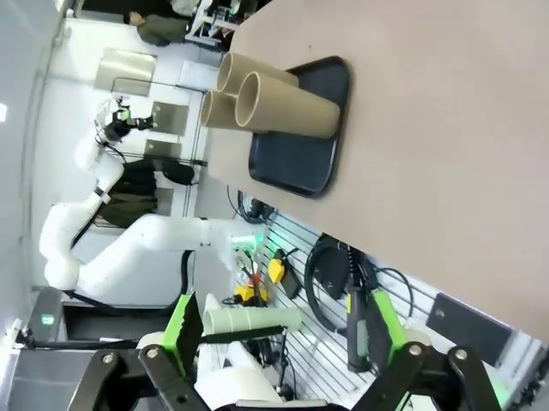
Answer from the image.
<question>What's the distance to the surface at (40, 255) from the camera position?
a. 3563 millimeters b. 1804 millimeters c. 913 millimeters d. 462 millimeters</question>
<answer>a.</answer>
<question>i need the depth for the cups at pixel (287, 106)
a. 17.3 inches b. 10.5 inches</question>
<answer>a.</answer>
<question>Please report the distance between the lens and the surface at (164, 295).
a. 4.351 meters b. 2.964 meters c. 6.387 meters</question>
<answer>a.</answer>
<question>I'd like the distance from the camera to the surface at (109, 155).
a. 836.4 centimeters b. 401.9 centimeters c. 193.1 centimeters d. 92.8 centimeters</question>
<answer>d.</answer>
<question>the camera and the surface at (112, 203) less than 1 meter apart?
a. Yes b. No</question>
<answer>b.</answer>
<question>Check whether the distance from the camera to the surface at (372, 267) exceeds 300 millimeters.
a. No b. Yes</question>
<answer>b.</answer>
